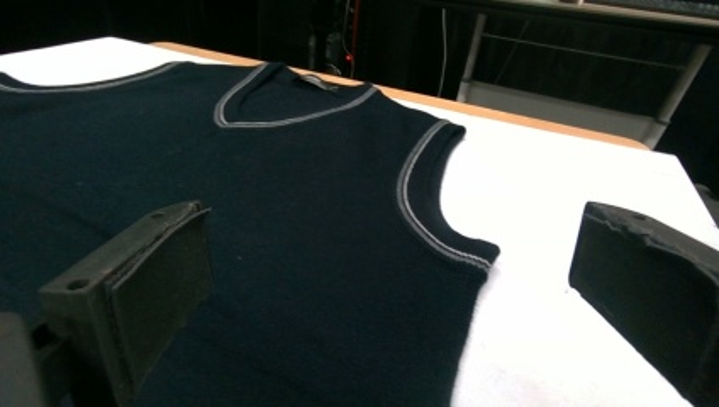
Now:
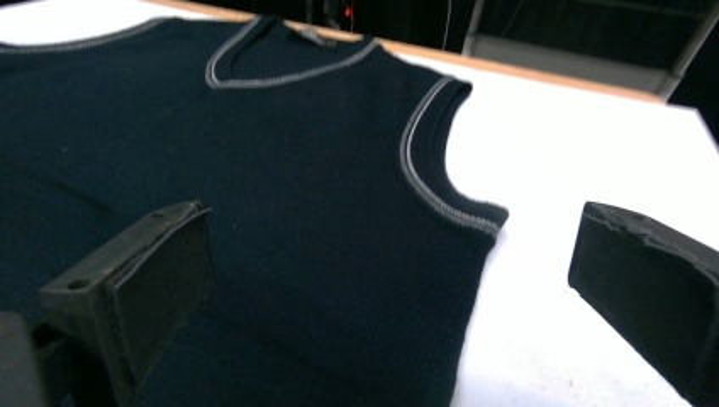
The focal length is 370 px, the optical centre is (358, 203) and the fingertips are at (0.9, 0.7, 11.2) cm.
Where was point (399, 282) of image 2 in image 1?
[395, 315]
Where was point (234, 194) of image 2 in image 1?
[239, 228]
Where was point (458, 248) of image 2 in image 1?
[452, 283]
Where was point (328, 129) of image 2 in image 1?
[329, 168]
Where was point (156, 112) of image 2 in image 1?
[167, 150]
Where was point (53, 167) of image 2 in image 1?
[68, 199]
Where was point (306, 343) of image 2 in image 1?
[304, 372]
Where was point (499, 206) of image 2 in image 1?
[490, 242]
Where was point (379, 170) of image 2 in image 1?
[377, 207]
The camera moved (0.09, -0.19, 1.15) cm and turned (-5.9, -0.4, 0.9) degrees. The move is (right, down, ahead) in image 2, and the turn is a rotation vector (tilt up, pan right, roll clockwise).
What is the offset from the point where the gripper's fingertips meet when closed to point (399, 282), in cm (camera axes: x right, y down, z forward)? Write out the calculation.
In image 1: (395, 315)
Lens distortion: small
Without the rotation = (395, 315) rotated by (5.9, 0.4, -0.9) degrees = (398, 274)
Disparity in y = 274 - 282 = -8 px, too small to triangulate
Depth by eye ~ 17.5 cm
Right of the camera = (x - centre x) * depth / focal length = (399 - 358) * 17.5 / 370 = 1.9 cm
Down from the camera = (y - centre y) * depth / focal length = (282 - 203) * 17.5 / 370 = 3.7 cm
From the fingertips = (right, down, depth) - fingertips = (1.9, 3.7, 17.5) - (0.9, 0.7, 11.2) = (1.0, 3.0, 6.3) cm
Between the fingers? no
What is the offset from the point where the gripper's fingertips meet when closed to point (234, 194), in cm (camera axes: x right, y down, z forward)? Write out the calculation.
In image 1: (239, 228)
Lens distortion: small
Without the rotation = (239, 228) rotated by (5.9, 0.4, -0.9) degrees = (242, 192)
Disparity in x = 242 - 234 = 8 px, too small to triangulate
Depth by eye ~ 21.0 cm
Right of the camera = (x - centre x) * depth / focal length = (234 - 358) * 21.0 / 370 = -7.0 cm
Down from the camera = (y - centre y) * depth / focal length = (194 - 203) * 21.0 / 370 = -0.5 cm
From the fingertips = (right, down, depth) - fingertips = (-7.0, -0.5, 21.0) - (0.9, 0.7, 11.2) = (-7.9, -1.2, 9.8) cm
Between the fingers? no
